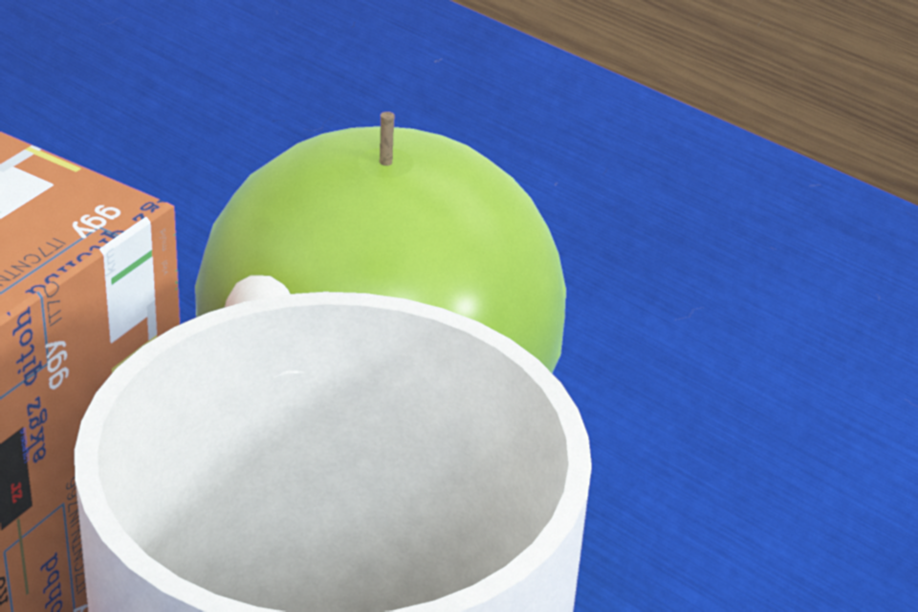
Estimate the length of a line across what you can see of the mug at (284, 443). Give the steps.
Physical size ≈ 7.0 cm
Opposite edges: (76, 443), (588, 443)
Size in pixels = 588 - 76 = 512 px
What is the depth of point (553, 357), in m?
0.352
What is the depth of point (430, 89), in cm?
49.8
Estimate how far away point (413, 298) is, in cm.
32.6
